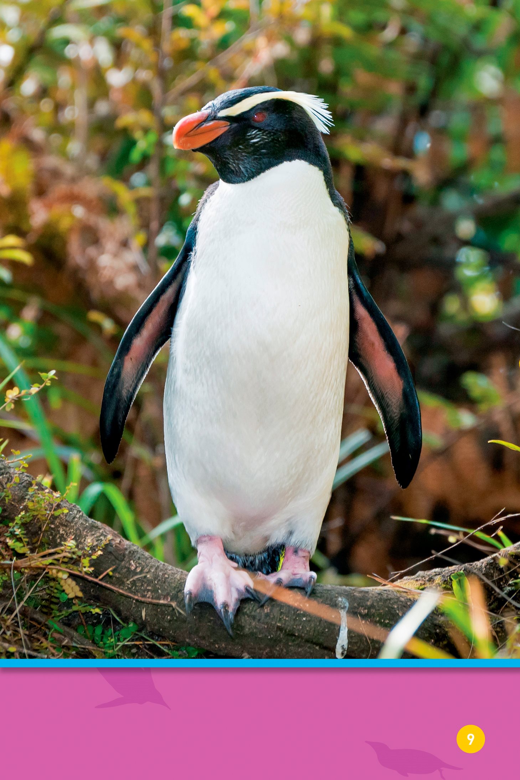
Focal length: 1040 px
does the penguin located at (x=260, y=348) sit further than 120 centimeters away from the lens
no
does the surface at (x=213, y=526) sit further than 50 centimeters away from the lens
yes
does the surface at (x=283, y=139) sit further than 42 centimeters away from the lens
yes
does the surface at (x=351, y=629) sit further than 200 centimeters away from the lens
no
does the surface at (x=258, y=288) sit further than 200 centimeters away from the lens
no
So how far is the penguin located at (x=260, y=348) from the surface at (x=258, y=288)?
approximately 5.5 centimeters
